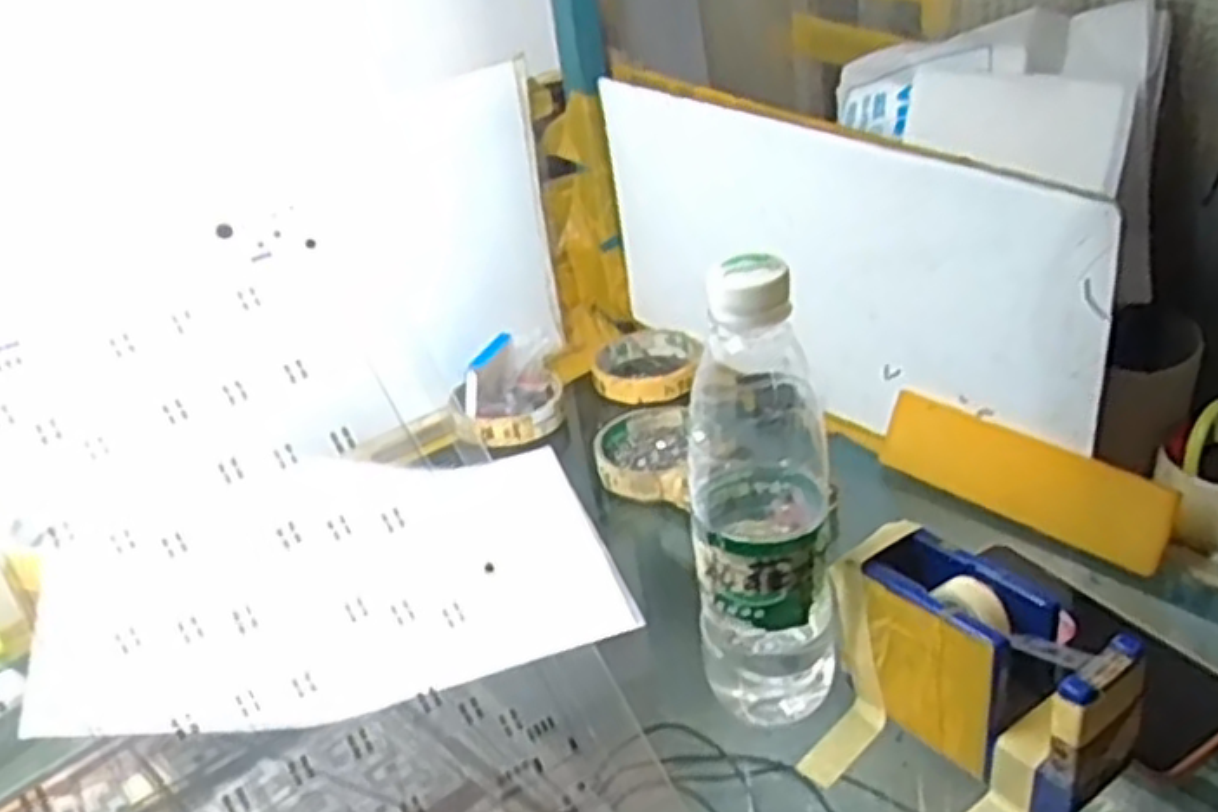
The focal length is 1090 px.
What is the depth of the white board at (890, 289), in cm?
70.3
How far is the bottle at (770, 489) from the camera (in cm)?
48.4
